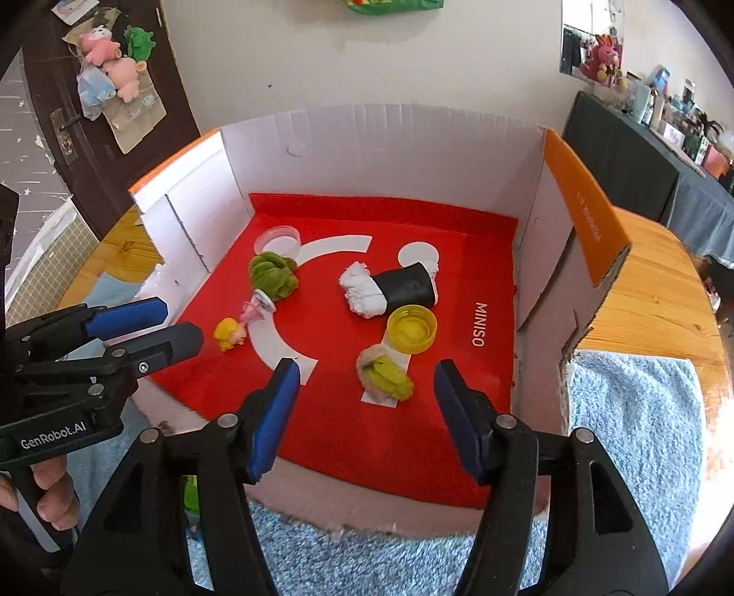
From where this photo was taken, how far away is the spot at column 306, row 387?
0.161 m

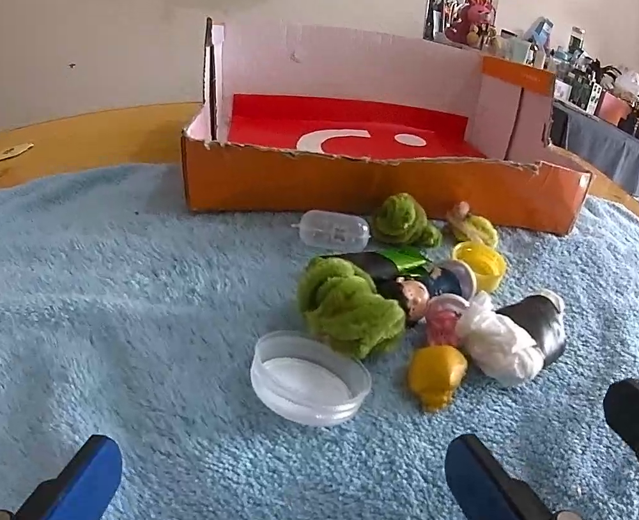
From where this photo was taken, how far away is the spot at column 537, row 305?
0.159 m

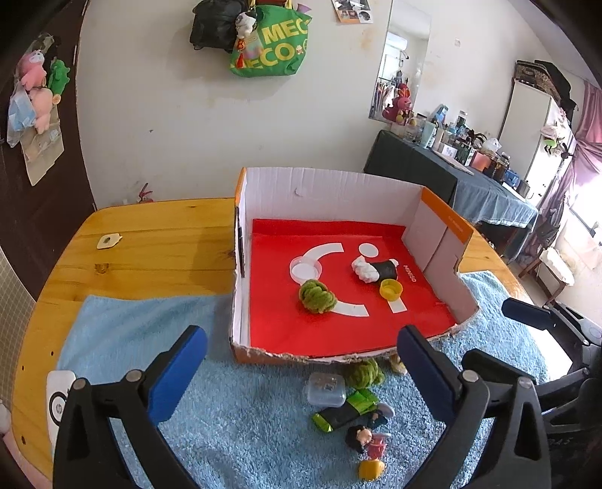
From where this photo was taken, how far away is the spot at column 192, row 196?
1.249 m

